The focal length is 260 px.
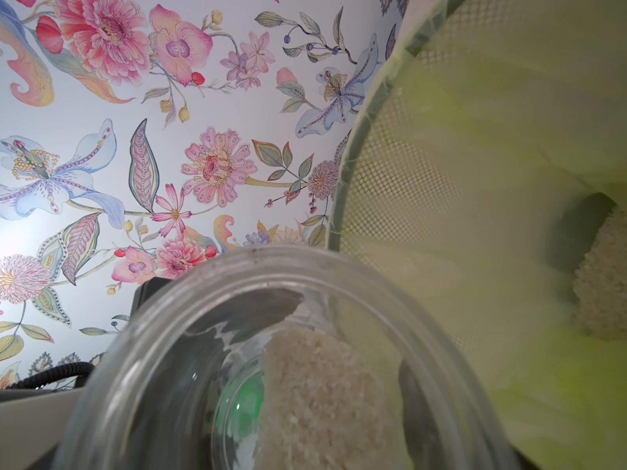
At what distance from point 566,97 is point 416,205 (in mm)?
85

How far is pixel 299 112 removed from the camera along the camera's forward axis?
0.546 meters

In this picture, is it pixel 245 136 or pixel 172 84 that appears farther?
pixel 245 136

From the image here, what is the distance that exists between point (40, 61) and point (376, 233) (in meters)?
0.523

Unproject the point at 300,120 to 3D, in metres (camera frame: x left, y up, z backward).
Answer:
(0.030, 0.229, -0.554)

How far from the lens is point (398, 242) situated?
19.3cm

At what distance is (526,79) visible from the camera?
5.51 inches

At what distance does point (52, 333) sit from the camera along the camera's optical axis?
50.3cm

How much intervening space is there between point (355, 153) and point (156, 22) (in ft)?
1.424

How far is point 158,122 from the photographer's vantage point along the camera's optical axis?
434 mm

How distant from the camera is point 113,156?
423 millimetres

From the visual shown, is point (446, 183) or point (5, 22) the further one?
point (5, 22)

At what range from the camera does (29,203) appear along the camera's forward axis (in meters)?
0.393

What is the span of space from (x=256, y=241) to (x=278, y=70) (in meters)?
0.349

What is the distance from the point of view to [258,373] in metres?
0.085

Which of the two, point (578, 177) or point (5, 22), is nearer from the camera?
point (578, 177)

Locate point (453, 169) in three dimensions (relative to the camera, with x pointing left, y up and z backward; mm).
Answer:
(-91, 41, -187)
